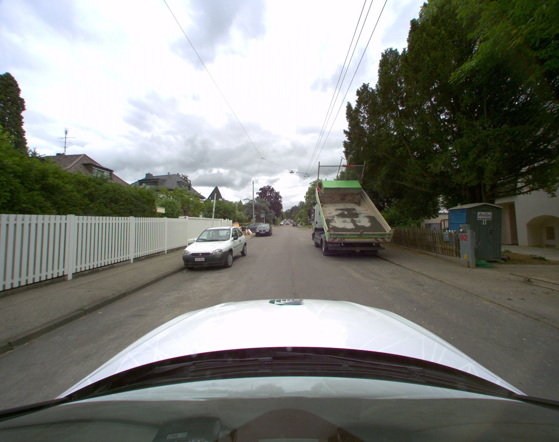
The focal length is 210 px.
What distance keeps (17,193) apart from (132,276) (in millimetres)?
3006

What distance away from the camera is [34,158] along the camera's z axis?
5039mm

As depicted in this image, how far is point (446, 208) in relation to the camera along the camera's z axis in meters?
9.36

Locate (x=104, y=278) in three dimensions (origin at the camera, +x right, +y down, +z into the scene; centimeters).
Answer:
(-484, 157, 566)

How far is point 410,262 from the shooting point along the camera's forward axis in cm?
728

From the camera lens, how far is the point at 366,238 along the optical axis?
7.96m

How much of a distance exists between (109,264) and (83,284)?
166cm

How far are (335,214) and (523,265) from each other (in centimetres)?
642

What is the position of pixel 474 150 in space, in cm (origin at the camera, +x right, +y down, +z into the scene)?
(602, -215, 661)

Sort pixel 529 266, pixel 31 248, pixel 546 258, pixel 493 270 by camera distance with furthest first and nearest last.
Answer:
1. pixel 546 258
2. pixel 529 266
3. pixel 493 270
4. pixel 31 248

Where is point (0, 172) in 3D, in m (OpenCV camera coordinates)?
(-5.80, -0.95, 4.29)

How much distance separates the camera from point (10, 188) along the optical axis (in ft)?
14.7

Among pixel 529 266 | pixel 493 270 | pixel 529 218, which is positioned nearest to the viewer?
pixel 493 270

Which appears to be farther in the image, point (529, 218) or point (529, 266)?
point (529, 218)

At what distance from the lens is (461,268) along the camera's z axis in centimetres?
660

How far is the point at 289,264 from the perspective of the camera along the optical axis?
7.46 meters

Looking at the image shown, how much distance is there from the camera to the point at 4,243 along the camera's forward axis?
420cm

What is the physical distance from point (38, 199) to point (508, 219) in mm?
23179

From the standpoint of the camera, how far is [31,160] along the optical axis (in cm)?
524

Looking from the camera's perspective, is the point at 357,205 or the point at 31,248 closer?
the point at 31,248

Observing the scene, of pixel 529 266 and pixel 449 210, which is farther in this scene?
pixel 449 210

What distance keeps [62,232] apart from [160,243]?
4229 millimetres

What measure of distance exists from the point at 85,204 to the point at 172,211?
16.1 m
